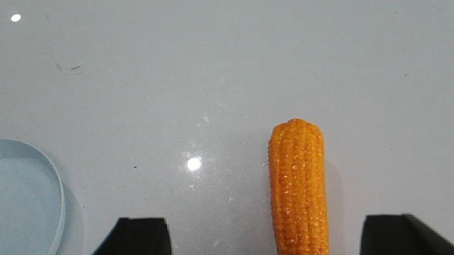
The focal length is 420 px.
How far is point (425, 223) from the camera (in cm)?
33.5
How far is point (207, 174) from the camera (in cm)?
38.4
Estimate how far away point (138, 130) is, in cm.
42.1
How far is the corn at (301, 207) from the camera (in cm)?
31.1
